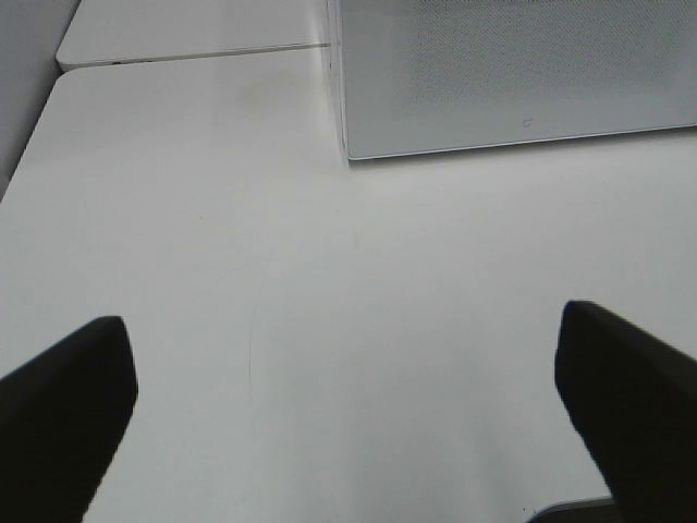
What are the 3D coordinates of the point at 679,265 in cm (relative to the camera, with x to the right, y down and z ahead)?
(26.9, 2.2, 43.9)

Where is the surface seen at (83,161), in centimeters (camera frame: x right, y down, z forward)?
(-27.8, -8.0, 57.3)

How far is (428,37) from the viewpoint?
43.8cm

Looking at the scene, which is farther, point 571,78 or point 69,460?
point 571,78

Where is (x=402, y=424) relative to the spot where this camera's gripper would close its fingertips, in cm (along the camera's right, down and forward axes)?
(3.8, 9.4, 24.2)

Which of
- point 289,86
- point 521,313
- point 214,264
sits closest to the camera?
point 521,313

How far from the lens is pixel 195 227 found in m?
0.499

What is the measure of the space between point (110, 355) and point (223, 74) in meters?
0.620

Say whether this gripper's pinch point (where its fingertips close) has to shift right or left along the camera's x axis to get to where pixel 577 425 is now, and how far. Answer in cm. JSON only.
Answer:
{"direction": "right", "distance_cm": 5.0}

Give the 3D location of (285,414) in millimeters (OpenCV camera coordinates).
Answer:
(-42, 122, 372)

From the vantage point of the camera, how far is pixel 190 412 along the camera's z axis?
1.238 ft

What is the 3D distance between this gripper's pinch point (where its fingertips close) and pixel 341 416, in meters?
0.264

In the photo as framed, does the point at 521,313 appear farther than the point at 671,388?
Yes

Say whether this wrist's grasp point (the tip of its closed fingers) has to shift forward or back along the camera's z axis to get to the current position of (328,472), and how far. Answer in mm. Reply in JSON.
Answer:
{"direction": "forward", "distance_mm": 224}

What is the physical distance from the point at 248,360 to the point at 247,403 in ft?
0.113

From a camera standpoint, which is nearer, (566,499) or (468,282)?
(566,499)

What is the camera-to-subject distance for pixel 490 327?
0.410 meters

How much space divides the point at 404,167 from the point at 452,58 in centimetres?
12.0

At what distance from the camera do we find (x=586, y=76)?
19.01 inches

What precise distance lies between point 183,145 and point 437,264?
1.017 ft

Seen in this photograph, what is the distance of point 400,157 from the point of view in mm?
549

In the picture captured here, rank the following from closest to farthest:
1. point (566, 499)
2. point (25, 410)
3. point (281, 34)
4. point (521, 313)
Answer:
point (25, 410) → point (566, 499) → point (521, 313) → point (281, 34)

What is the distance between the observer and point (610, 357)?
101mm

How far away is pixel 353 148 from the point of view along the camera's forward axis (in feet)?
1.699

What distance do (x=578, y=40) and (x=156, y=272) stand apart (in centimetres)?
40.9

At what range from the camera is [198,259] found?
0.472 metres

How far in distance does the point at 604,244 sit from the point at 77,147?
53.9cm
